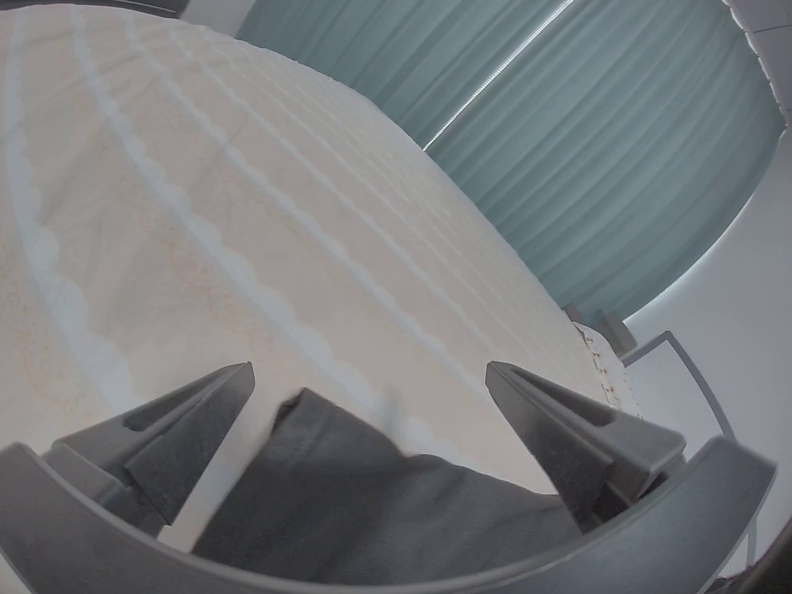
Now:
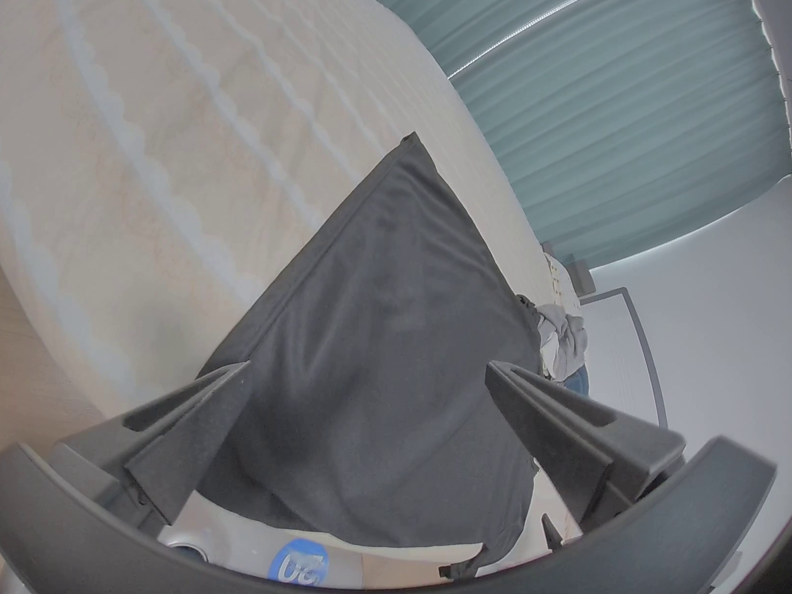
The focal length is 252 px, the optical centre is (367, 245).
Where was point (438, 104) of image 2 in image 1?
[416, 187]
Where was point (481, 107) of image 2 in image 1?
[469, 173]
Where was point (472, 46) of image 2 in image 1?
[444, 107]
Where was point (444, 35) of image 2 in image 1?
[413, 101]
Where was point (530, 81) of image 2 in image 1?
[515, 131]
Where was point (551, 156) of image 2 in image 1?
[557, 209]
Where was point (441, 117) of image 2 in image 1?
[422, 211]
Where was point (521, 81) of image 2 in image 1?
[505, 134]
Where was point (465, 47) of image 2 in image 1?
[437, 111]
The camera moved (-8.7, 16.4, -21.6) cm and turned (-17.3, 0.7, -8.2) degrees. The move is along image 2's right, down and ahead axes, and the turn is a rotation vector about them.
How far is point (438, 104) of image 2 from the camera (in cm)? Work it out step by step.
Same point in image 1: (416, 187)
Lens distortion: too large to triangulate
Estimated depth ≈ 64.3 cm
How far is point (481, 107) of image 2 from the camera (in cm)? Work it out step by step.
Same point in image 1: (469, 173)
Lens distortion: too large to triangulate
Estimated depth ≈ 134.0 cm
